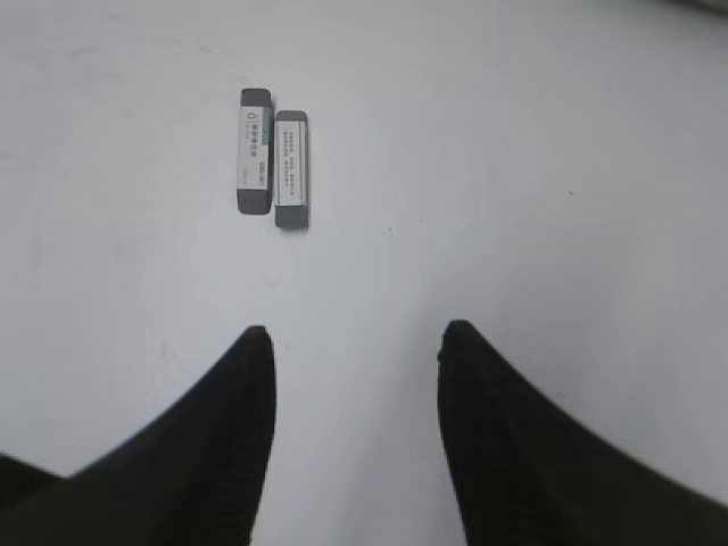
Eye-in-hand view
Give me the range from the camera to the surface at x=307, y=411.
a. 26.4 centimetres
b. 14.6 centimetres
a. 26.4 centimetres
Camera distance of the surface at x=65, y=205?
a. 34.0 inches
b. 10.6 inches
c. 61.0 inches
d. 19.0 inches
b. 10.6 inches
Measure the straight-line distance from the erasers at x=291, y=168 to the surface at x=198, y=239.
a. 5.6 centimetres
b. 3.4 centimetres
a. 5.6 centimetres
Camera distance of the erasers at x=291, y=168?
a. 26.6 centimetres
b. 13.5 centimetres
a. 26.6 centimetres
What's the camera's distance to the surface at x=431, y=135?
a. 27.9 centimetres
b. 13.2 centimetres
a. 27.9 centimetres
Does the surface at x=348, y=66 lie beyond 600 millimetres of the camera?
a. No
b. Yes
a. No
